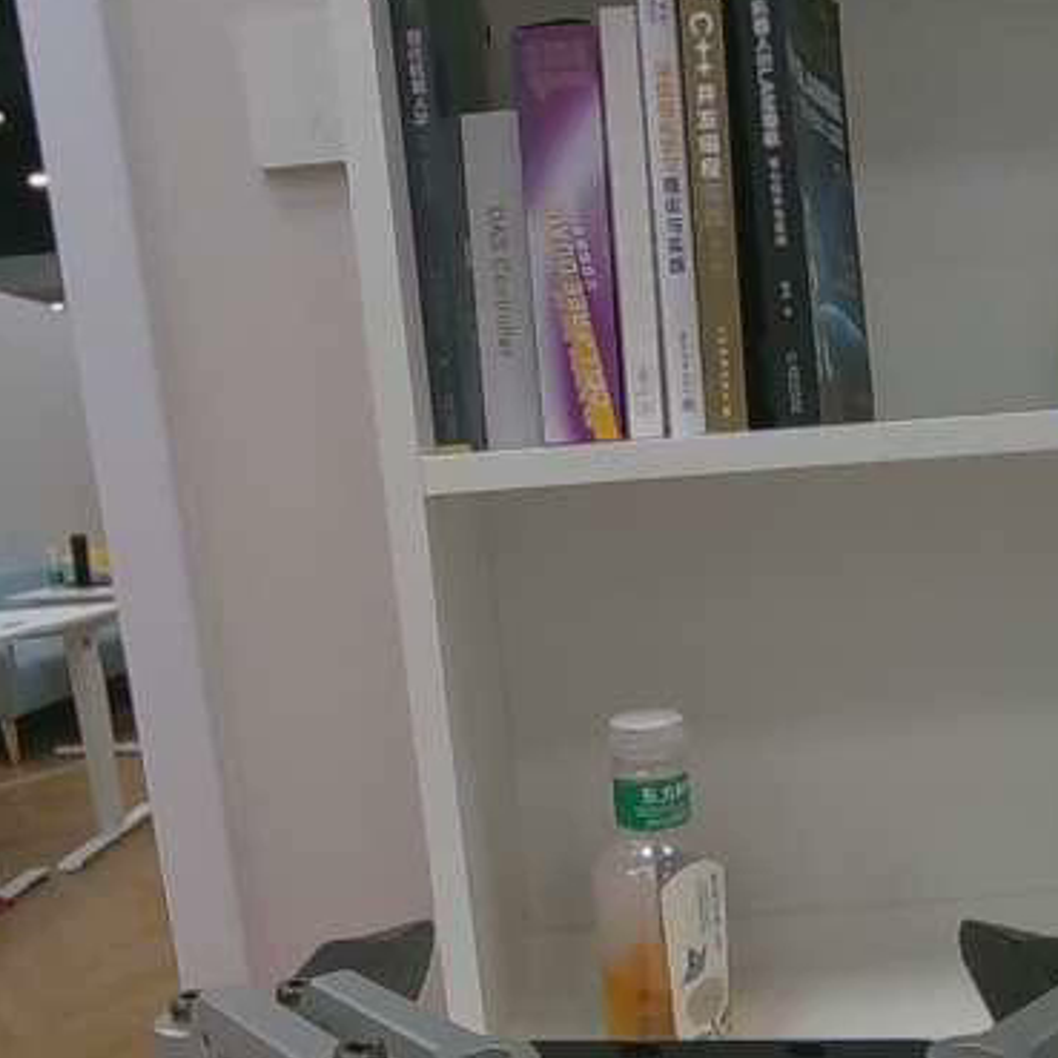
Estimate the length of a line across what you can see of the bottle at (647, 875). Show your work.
True span ≈ 6.9 cm
Edge pixels: (593, 878), (722, 872)
Span in pixels = √((722 − 593)² + (878 − 872)²) = 129 px
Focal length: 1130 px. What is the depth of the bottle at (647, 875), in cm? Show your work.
Depth = focal length × true span ÷ span in pixels = 1130 × 6.9 ÷ 129 = 60.4 cm
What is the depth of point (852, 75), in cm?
70.5
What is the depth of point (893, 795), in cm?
80.7
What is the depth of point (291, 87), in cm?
70.6
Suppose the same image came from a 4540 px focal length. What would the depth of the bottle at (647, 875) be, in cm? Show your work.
Depth = focal length × true span ÷ span in pixels = 4540 × 6.9 ÷ 129 = 242.8 cm
